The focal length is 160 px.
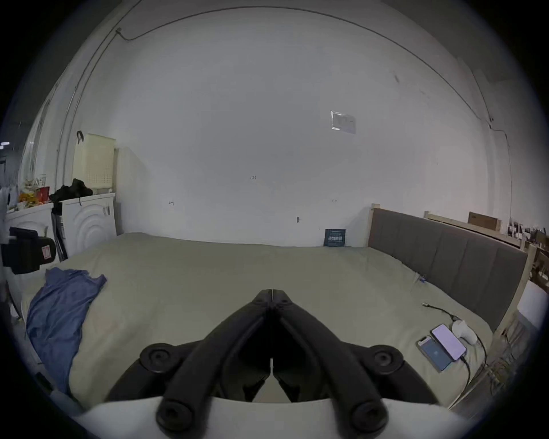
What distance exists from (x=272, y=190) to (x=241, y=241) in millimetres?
427

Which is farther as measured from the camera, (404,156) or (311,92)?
(404,156)

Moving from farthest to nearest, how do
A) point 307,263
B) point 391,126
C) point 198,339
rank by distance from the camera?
point 391,126
point 307,263
point 198,339

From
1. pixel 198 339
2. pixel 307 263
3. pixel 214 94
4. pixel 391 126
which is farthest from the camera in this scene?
pixel 391 126

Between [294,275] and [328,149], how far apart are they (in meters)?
0.919

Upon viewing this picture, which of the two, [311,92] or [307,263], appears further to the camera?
[311,92]

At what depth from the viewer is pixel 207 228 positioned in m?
1.143

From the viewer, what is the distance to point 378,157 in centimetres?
110.9

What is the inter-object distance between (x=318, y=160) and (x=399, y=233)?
743mm

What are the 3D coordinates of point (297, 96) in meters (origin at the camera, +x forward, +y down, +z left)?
(0.998, -0.936, -0.172)

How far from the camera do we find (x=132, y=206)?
107.8 cm

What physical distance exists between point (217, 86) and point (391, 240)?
1.687m

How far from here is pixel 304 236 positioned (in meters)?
1.194

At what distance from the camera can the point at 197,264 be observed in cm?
72.7

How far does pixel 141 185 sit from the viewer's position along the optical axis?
1.055 m

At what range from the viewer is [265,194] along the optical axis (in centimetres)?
112.7

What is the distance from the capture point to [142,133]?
3.182 ft

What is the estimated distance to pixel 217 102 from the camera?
979 millimetres

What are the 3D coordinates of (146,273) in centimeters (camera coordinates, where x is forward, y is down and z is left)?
(54.7, 23.9, 56.4)

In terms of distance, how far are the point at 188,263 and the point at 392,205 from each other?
156.3 centimetres

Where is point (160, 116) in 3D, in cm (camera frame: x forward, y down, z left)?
(95.8, -87.1, 96.1)

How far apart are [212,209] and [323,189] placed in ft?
2.700
